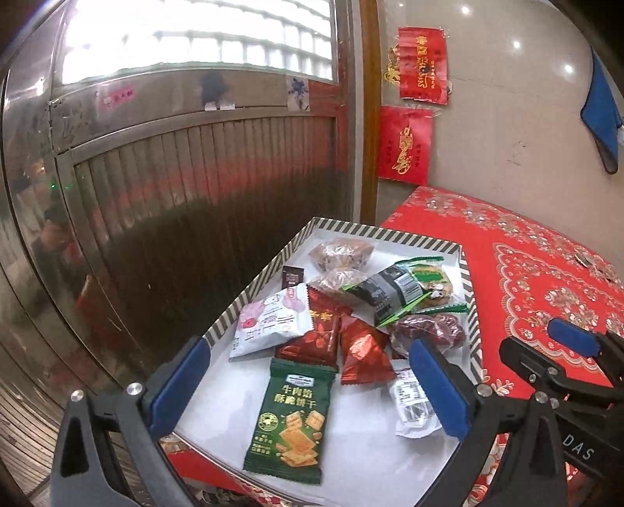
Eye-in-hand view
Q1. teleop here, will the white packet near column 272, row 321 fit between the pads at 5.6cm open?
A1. No.

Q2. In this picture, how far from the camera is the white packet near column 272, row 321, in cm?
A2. About 19.2cm.

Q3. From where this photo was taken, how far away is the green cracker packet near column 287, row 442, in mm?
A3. About 129mm.

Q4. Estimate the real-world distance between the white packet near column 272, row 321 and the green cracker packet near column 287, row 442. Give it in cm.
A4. About 9.8cm.

